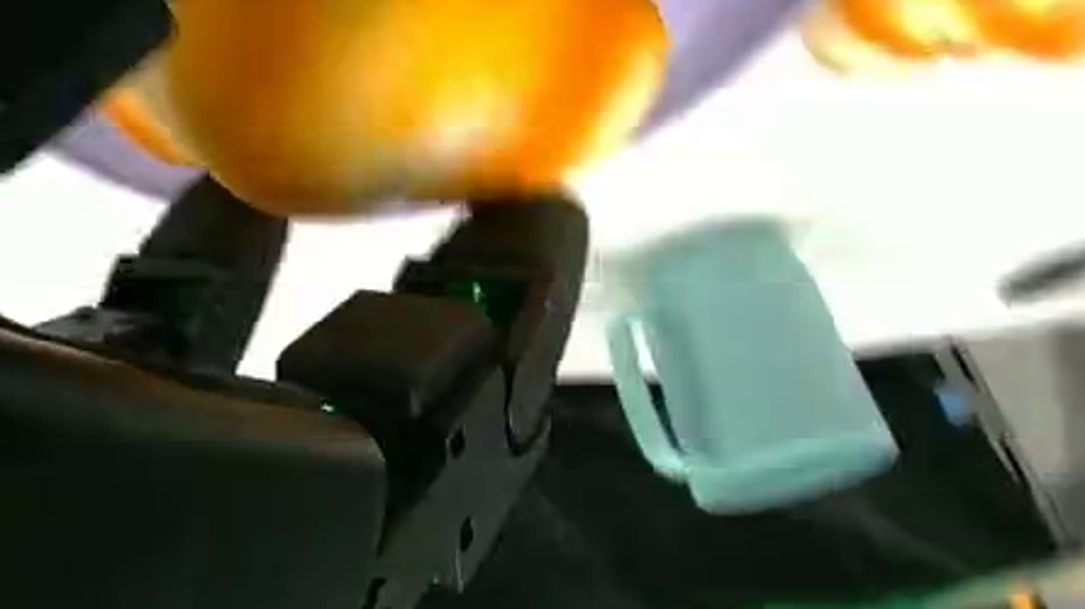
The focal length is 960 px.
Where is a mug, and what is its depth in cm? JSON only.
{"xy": [771, 422], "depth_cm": 34.4}
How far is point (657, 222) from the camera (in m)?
0.37
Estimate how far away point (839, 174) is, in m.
0.36
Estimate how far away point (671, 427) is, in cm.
37.1
